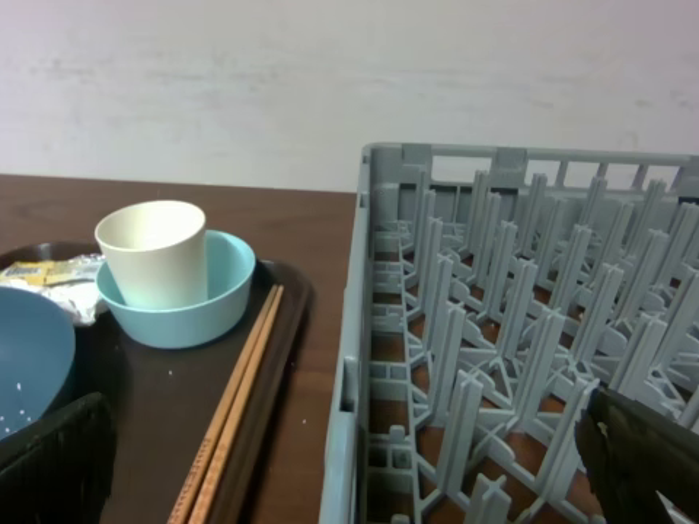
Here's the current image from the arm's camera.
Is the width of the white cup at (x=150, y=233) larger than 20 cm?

No.

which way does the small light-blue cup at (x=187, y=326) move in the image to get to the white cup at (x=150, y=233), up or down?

Up.

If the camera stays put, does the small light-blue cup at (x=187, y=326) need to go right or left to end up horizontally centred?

Right.

